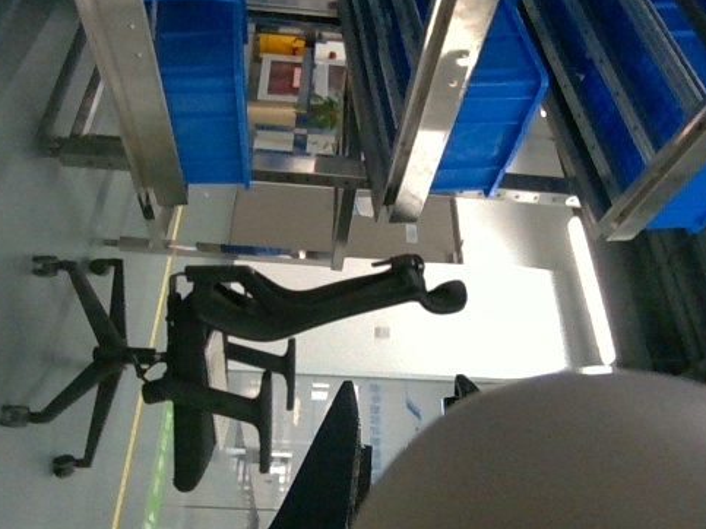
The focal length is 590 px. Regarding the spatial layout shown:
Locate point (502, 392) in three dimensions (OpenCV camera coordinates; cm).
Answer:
(1.9, 1.6, 7.5)

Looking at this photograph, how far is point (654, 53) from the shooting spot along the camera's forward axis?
3.205 ft

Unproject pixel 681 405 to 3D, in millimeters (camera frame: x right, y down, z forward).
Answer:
(38, 16, 67)

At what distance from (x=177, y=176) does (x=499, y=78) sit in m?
0.72

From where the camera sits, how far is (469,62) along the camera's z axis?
33.64 inches

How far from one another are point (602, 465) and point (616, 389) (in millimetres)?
10

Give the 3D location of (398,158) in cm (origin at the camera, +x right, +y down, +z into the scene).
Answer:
(7.9, -18.7, 102.5)

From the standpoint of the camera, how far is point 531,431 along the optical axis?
0.224 ft

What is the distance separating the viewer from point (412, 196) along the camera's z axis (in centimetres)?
111.2

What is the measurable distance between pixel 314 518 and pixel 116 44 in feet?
3.30

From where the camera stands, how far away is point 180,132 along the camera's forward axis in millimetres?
1171

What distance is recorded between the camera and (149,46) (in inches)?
37.30

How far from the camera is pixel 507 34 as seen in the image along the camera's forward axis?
1.01m

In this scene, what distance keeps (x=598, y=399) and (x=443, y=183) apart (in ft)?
3.84

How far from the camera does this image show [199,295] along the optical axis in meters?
1.74

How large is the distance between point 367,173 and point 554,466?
1338mm

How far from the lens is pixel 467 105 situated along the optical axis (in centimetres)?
100.0
